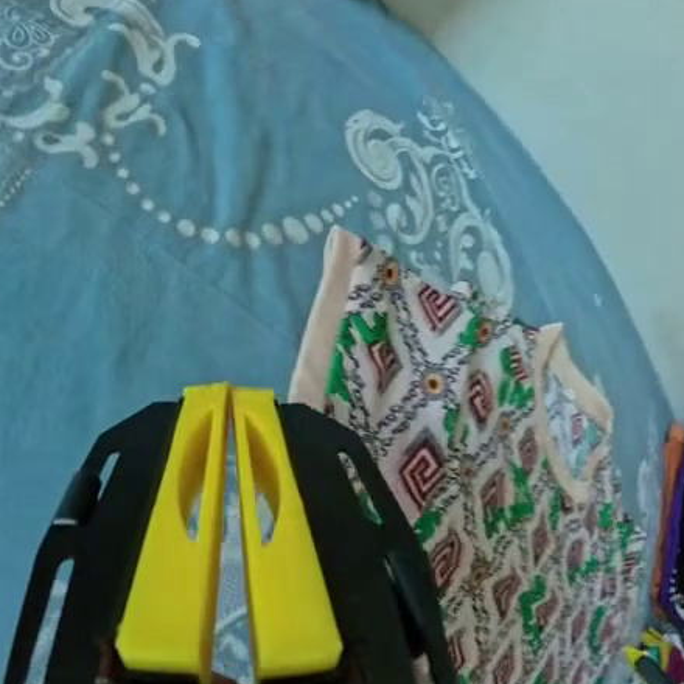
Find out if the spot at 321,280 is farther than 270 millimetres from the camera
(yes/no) Yes.
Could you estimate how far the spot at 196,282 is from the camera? 273 millimetres.
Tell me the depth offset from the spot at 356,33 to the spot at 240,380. -244 millimetres.
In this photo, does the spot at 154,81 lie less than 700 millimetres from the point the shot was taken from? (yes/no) Yes.
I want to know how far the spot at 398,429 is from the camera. 347 millimetres.
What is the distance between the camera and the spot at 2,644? 135 millimetres.
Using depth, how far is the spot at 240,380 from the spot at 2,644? 211 millimetres.
